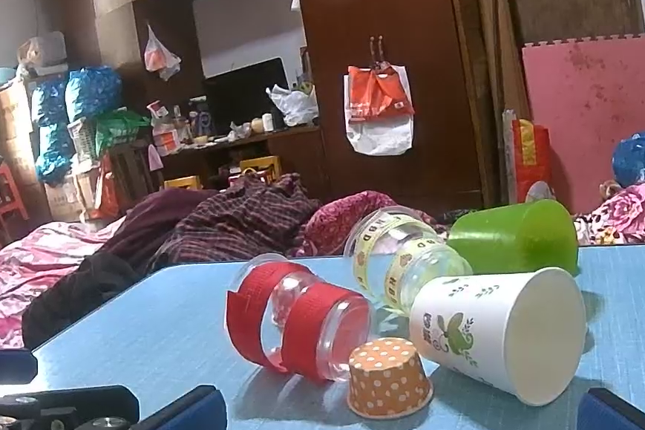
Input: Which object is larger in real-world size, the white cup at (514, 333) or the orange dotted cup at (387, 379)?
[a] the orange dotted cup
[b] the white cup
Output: b
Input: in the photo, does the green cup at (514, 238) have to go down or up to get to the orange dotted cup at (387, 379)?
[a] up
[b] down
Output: b
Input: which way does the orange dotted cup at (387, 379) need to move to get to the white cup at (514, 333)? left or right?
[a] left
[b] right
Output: b
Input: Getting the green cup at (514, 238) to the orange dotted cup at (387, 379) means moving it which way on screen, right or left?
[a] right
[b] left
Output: b
